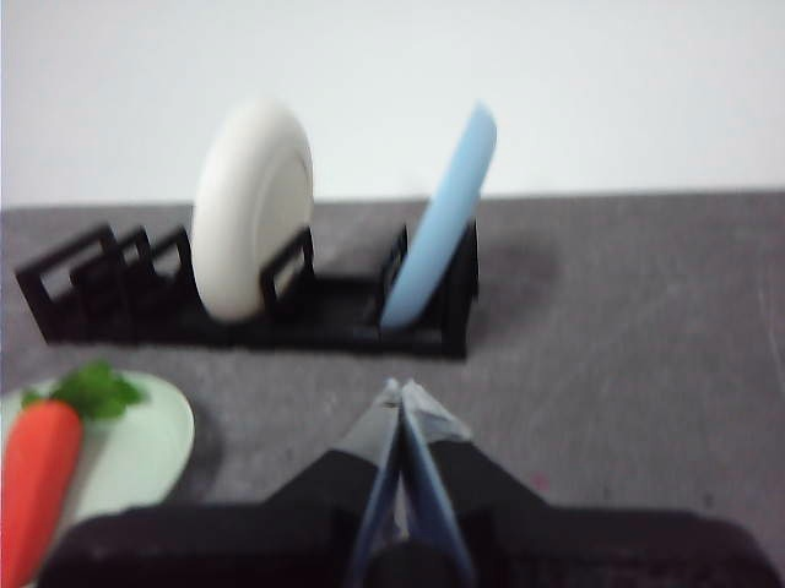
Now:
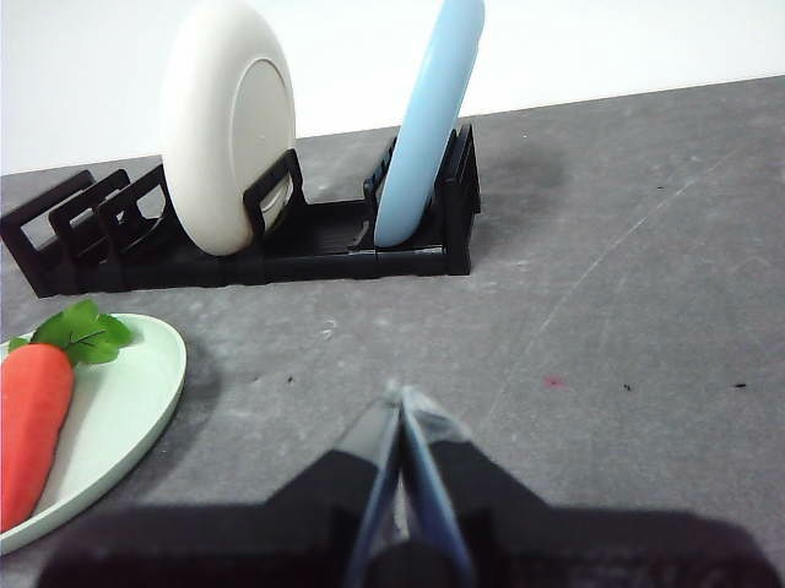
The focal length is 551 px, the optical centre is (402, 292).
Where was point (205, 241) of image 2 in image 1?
[218, 311]
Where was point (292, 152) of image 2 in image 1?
[307, 230]
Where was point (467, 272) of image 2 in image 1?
[464, 359]
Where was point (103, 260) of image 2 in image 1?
[115, 314]
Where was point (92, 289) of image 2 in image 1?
[101, 341]
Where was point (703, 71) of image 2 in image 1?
[691, 179]
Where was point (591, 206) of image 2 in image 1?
[581, 304]
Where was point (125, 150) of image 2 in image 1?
[140, 197]
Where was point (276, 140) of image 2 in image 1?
[294, 219]
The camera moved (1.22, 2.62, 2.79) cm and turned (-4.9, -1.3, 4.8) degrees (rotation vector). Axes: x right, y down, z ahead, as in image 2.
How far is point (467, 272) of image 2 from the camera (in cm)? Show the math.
In image 1: (464, 359)
Lens distortion: small
Corrected for the turn = (464, 359) rotated by (4.9, 1.3, -4.8) degrees = (480, 306)
Parallax in y = 306 - 272 = 34 px
Pixels from centre = 306 - 292 = 14 px
Depth = (focal length * move down - pixels from centre * move ahead) / parallax = (551 * 2.62 - 14 * 2.79) / 34 = (1443.62 - 39.06) / 34 = 1404.56 / 34 = 41.3 cm
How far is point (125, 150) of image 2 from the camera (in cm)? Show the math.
In image 1: (140, 197)
Lens distortion: small
Corrected for the turn = (140, 197) rotated by (4.9, 1.3, -4.8) degrees = (142, 171)
Parallax in y = 171 - 150 = 21 px
Pixels from centre = 171 - 292 = -121 px
Depth = (focal length * move down - pixels from centre * move ahead) / parallax = (551 * 2.62 - (-121) * 2.79) / 21 = (1443.62 - (-337.59)) / 21 = 1781.21 / 21 = 84.8 cm
